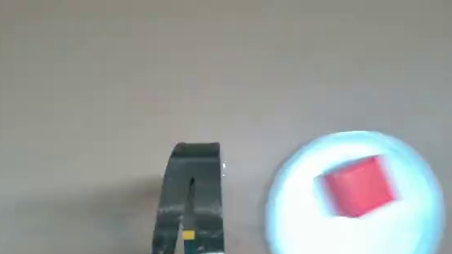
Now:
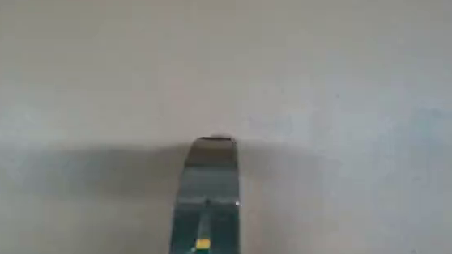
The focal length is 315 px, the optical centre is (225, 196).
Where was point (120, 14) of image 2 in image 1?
out of view
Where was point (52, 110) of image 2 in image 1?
out of view
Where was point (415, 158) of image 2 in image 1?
[111, 239]
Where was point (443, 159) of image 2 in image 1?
[127, 238]
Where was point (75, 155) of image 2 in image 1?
out of view
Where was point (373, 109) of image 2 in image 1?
[82, 216]
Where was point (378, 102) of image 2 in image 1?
[84, 212]
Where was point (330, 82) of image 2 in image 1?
[56, 205]
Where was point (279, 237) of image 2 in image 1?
out of view
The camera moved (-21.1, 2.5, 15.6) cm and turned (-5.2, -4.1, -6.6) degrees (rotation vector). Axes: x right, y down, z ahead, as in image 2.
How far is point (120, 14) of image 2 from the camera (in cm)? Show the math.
Same point in image 1: out of view, so can't triangulate
Depth ≈ 17.5 cm
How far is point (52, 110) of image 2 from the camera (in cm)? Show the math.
Same point in image 1: out of view, so can't triangulate
Depth ≈ 18.2 cm
